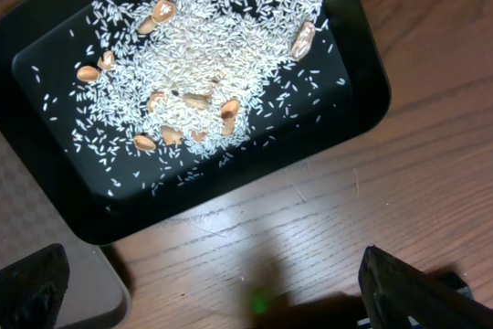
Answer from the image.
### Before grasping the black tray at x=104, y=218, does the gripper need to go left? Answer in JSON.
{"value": true}

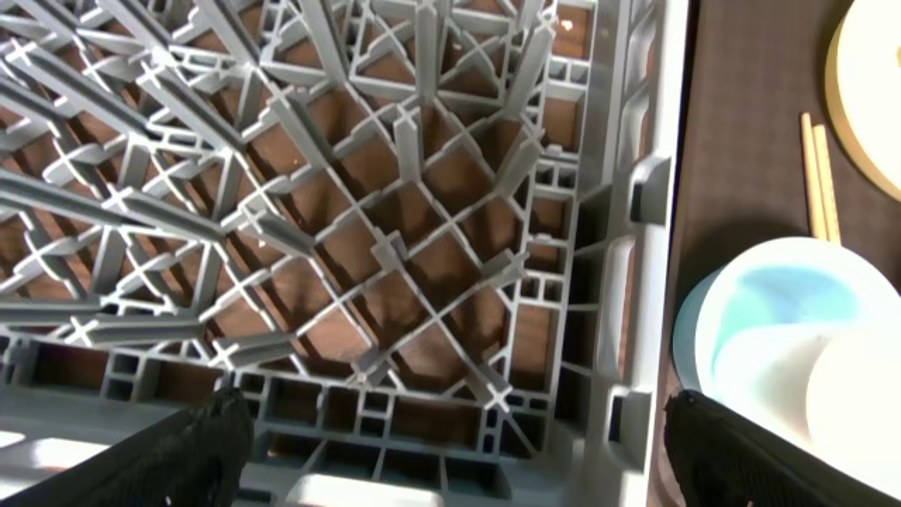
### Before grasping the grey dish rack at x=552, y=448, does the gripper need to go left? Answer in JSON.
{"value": false}

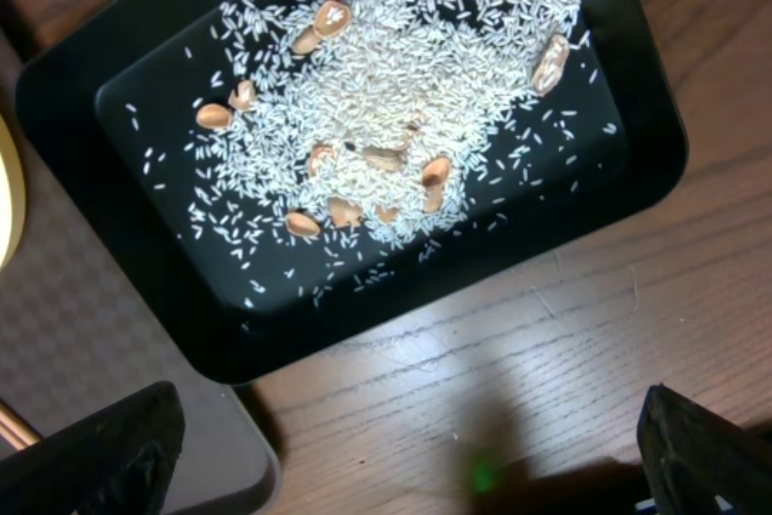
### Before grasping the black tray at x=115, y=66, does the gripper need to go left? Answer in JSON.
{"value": true}

